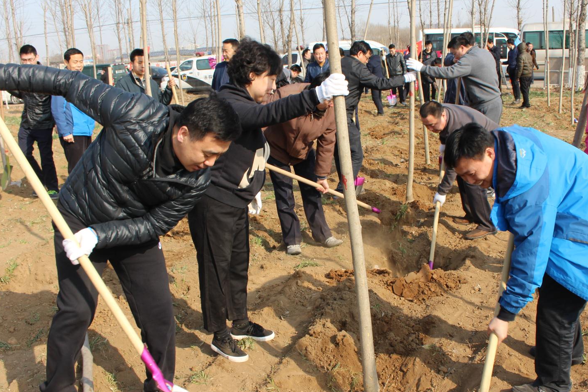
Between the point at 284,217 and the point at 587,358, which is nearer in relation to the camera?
the point at 587,358

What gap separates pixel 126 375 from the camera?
3.58m

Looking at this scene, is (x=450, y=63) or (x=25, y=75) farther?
(x=450, y=63)

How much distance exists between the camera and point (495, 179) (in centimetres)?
237

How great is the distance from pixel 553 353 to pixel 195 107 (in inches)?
84.4

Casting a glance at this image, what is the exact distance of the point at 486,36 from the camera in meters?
15.0

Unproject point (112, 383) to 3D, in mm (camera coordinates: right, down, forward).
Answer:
(-1098, 1142, 3439)

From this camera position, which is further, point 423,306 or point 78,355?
point 423,306

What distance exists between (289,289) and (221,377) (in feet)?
3.78

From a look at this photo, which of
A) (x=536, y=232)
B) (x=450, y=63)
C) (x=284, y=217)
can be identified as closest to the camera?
(x=536, y=232)

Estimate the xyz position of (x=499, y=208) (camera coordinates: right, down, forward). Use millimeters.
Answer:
(935, 58, 2452)

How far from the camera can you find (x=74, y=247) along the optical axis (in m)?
2.49

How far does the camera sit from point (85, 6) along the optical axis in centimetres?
1996

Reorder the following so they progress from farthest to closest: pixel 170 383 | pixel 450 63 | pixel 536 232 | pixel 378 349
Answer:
pixel 450 63 > pixel 378 349 > pixel 170 383 > pixel 536 232

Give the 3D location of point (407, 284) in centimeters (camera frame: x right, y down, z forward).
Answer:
(94, 73, 449)

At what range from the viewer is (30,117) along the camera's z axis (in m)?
7.07

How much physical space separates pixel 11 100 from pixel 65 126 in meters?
14.5

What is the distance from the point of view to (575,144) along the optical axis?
351 cm

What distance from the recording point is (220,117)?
2391 mm

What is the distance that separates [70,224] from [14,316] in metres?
2.04

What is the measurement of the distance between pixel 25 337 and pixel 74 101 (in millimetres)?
2125

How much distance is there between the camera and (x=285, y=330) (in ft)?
13.1

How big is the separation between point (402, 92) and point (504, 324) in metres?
14.2
